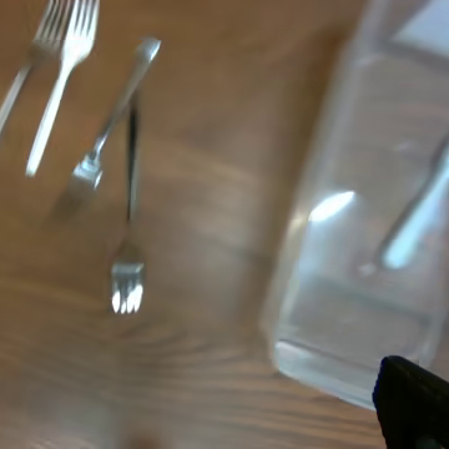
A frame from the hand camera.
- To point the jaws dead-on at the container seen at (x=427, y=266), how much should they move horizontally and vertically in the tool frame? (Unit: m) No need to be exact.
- Right: 0.23 m, down: 0.13 m
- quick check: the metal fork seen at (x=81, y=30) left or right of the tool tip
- Left
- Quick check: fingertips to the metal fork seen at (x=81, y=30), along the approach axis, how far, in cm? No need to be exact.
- Roughly 35 cm
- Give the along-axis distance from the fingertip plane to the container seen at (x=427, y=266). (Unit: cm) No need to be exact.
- Roughly 25 cm
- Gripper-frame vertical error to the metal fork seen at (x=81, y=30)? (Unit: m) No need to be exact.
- Up: 0.07 m
